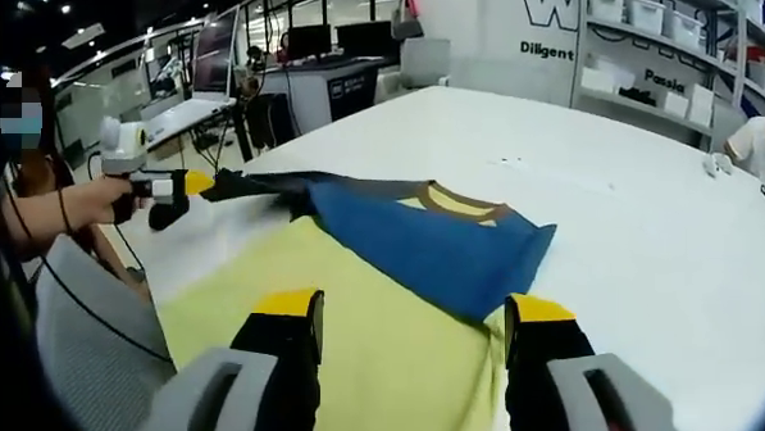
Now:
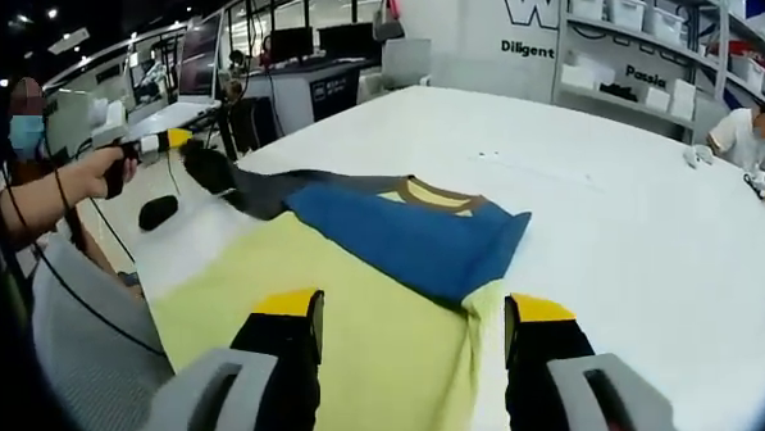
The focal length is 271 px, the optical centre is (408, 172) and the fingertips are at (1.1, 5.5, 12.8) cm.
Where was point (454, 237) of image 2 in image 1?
[476, 249]
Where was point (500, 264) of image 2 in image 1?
[524, 279]
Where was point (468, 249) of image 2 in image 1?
[490, 262]
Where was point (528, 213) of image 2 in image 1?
[554, 225]
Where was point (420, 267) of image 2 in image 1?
[440, 280]
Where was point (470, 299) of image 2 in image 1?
[494, 317]
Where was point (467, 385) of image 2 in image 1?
[487, 403]
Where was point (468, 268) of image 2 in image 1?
[490, 283]
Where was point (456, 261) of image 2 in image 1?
[478, 274]
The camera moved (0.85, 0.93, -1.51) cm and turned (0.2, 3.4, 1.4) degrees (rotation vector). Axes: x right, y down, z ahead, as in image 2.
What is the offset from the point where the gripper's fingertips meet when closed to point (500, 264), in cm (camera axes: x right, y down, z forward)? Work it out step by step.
In image 1: (524, 279)
Lens distortion: too large to triangulate
Depth ≈ 26.5 cm
Right of the camera ≈ 9.8 cm
Down from the camera ≈ 9.8 cm
Offset = (right, down, depth) − fingertips = (9.8, 9.8, 26.5) − (1.1, 5.5, 12.8) = (8.7, 4.3, 13.7) cm
Between the fingers? no
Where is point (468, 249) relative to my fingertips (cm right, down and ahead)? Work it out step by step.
In image 1: (490, 262)
Lens distortion: too large to triangulate
Depth ≈ 30.1 cm
Right of the camera ≈ 7.0 cm
Down from the camera ≈ 8.9 cm
Offset = (right, down, depth) − fingertips = (7.0, 8.9, 30.1) − (1.1, 5.5, 12.8) = (5.9, 3.4, 17.3) cm
Between the fingers? no
